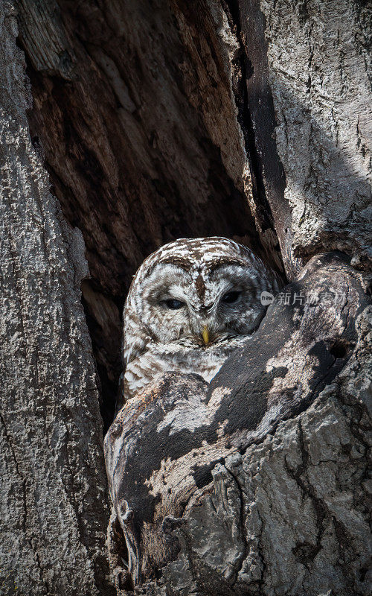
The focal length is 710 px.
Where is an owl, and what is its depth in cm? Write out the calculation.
Position in the image: (190, 308)
Opposite edges: (117, 404), (250, 250)
Size in pixels = √((250 − 117)² + (404 − 250)²) = 203 px
True size ≈ 17.0 cm
Distance from the camera = focal length × true size / size in pixels = 710 × 17.0 / 203 = 59.5 cm
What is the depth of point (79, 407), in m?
0.523
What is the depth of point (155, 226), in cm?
67.4
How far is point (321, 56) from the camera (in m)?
0.520
